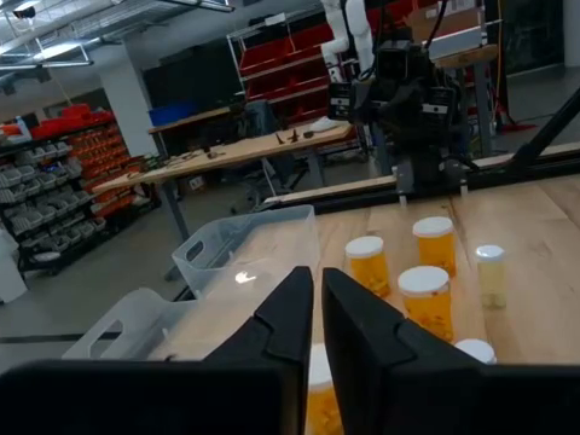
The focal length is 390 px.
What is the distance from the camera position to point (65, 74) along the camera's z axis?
527.0cm

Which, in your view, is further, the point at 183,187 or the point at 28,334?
the point at 183,187

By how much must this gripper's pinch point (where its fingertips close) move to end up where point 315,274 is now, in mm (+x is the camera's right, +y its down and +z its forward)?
(28, 63, 458)

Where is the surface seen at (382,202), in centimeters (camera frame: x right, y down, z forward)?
(17.9, -2.9, 76.2)

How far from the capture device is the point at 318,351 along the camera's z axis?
30.9cm

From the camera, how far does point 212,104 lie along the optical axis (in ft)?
15.307

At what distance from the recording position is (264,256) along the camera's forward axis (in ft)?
2.225

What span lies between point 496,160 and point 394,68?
0.337 metres

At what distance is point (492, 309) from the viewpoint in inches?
15.75

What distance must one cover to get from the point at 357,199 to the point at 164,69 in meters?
4.581

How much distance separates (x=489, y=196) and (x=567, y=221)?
0.153m

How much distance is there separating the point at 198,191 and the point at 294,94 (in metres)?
1.944

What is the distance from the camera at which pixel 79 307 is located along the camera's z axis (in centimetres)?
282.0

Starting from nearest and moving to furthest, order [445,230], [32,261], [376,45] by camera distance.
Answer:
[445,230]
[376,45]
[32,261]

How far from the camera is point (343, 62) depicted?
240.7cm

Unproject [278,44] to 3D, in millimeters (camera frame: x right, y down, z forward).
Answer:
(-117, -1751, 3954)

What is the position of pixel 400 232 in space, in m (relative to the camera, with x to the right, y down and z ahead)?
(0.176, 0.024, 0.625)

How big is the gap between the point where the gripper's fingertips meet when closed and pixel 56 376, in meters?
0.081

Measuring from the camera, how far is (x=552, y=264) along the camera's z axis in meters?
0.445

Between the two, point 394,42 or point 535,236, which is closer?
point 535,236

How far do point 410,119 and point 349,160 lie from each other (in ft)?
11.114

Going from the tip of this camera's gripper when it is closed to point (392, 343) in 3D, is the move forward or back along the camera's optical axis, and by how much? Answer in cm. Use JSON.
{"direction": "back", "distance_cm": 4.5}

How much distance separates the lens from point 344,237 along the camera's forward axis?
26.24 inches

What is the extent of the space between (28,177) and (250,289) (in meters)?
3.975

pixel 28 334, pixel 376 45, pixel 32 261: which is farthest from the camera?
pixel 32 261

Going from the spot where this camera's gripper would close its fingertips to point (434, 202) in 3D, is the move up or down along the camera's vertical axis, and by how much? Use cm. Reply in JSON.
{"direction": "up", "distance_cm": 4.7}

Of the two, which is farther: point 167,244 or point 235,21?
point 235,21
